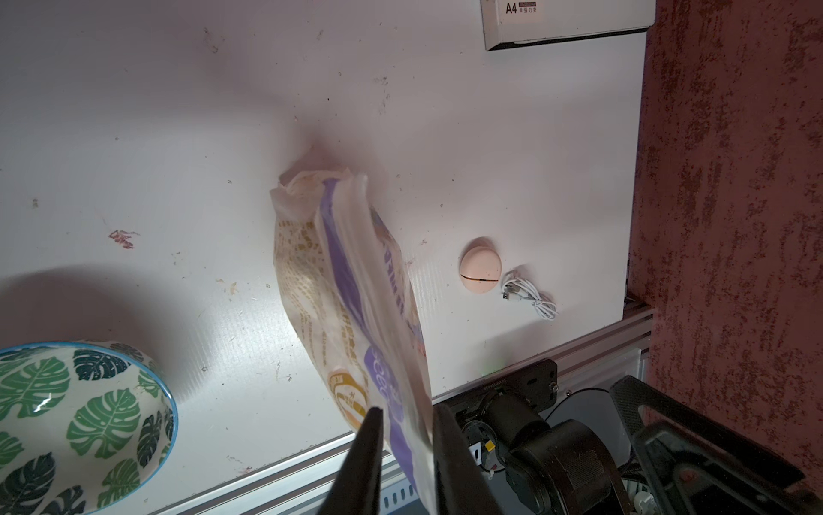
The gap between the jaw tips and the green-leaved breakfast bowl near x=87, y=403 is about 284 millimeters.
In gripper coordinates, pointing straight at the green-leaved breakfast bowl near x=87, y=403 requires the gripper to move down.
